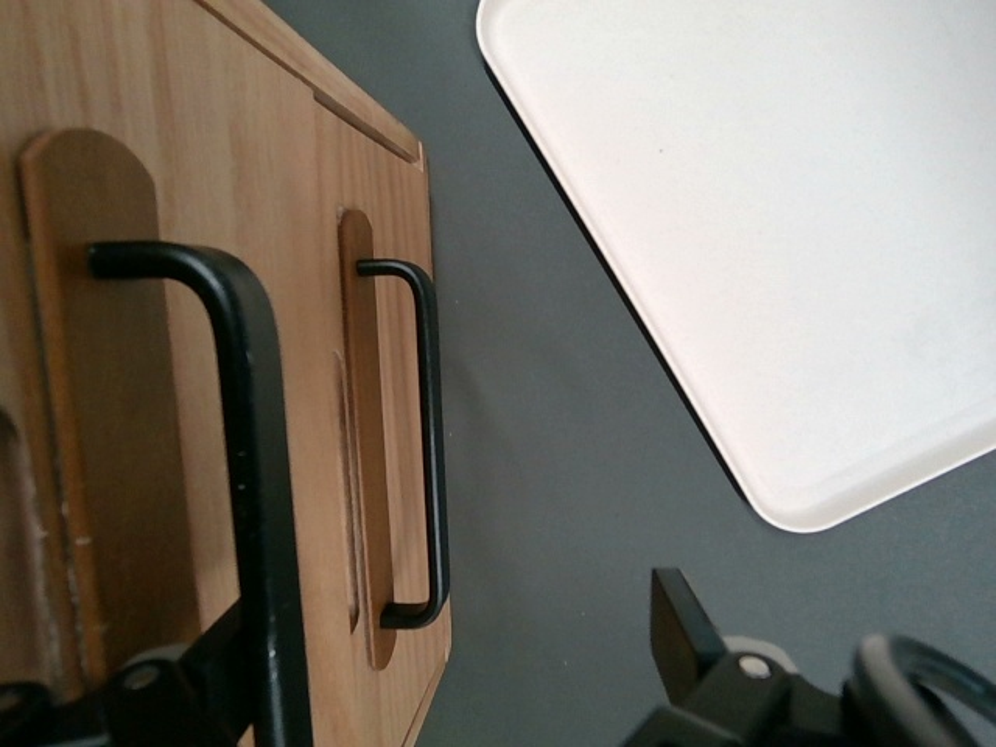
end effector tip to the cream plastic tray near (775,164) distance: 31cm
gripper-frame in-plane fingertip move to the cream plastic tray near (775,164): right by 16cm, up by 15cm
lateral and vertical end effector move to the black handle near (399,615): left by 4cm, down by 7cm
